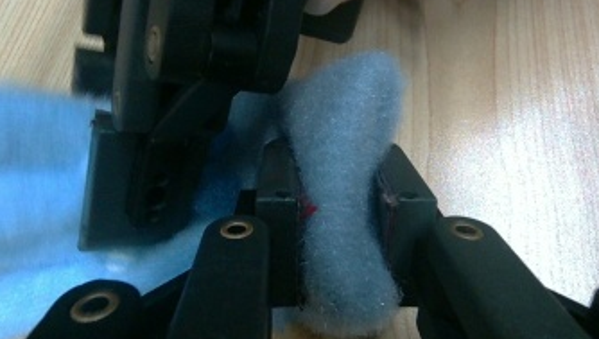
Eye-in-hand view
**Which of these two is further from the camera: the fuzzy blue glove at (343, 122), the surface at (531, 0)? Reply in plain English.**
The surface at (531, 0) is deeper.

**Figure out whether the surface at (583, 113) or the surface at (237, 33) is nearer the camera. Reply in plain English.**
The surface at (237, 33) is closest.

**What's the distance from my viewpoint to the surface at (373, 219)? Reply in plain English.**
About 3.1 inches.

